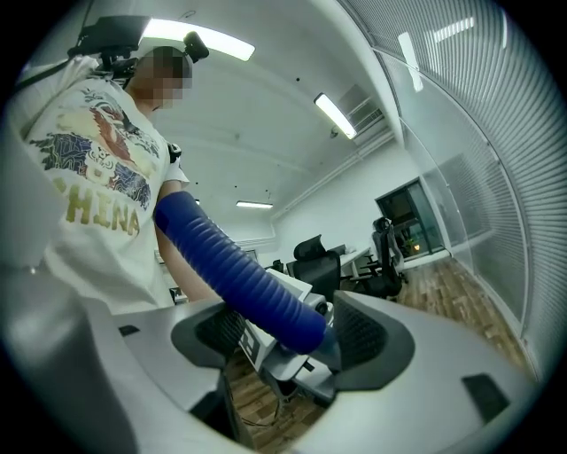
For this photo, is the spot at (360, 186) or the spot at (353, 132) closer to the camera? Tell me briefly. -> Should be the spot at (353, 132).
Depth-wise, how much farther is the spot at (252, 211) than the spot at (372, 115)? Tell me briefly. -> 3.22 m, approximately.
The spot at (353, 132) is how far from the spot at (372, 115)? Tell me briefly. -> It's about 0.82 m.
